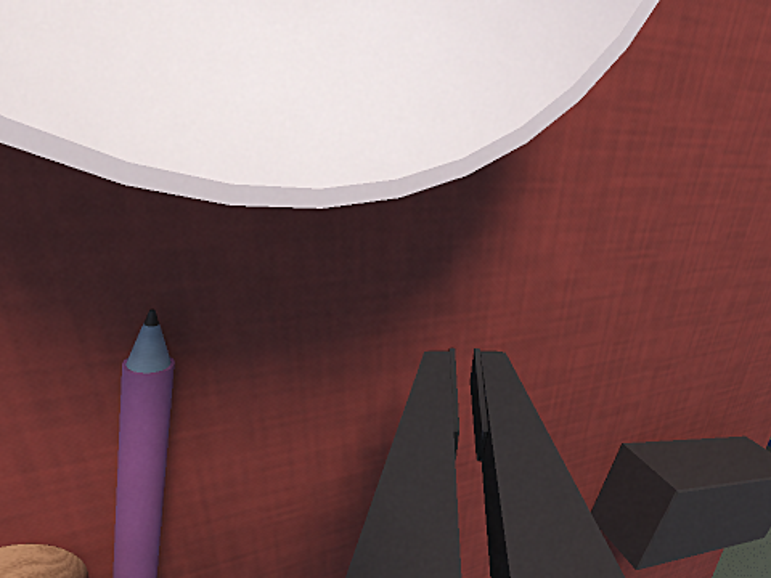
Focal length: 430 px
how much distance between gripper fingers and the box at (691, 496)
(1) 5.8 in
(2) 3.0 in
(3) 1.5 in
1
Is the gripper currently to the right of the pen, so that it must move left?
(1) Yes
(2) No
1
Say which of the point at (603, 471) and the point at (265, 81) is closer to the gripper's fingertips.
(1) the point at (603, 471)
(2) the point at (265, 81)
2
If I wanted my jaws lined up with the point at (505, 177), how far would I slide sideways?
0.6 in to the right
